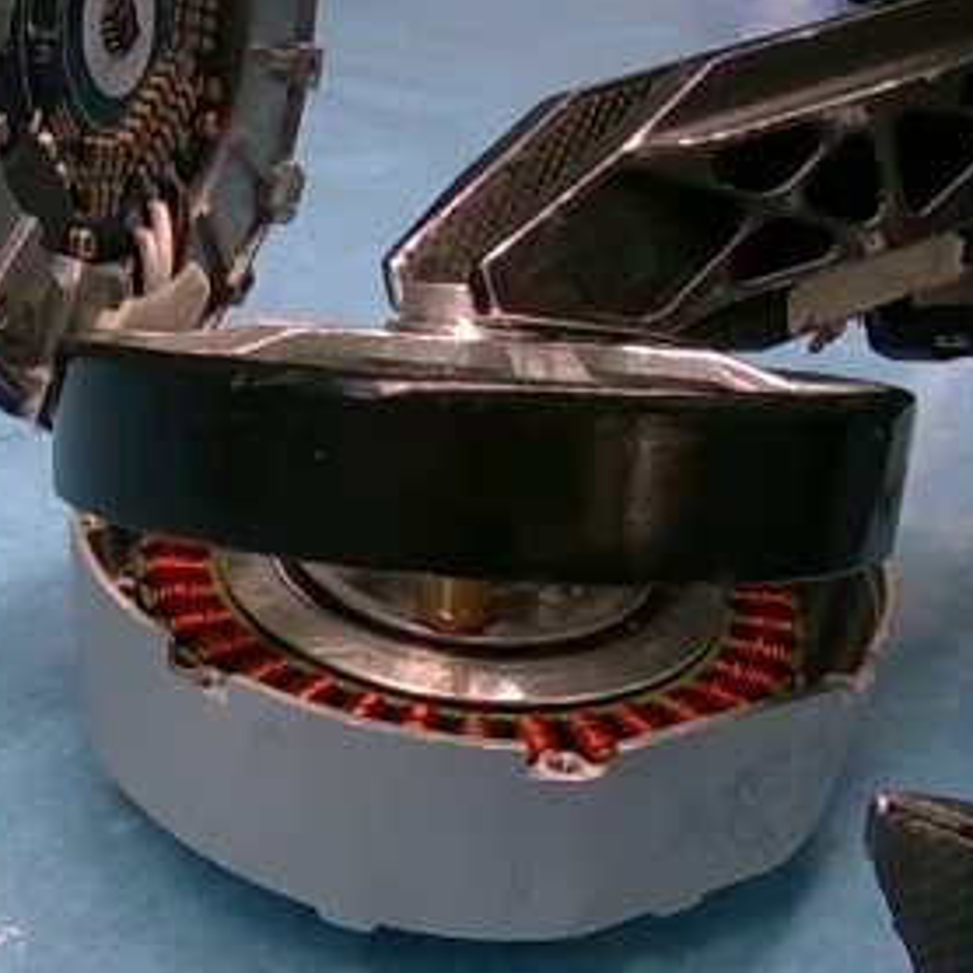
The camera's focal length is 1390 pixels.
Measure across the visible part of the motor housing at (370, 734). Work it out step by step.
True size ≈ 8.0 cm
Endpoints: (88, 718), (846, 762)
Size in pixels = √((846 - 88)² + (762 - 718)²) = 759 px
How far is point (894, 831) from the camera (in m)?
0.099
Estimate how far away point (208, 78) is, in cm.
17.3
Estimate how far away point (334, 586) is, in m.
0.151
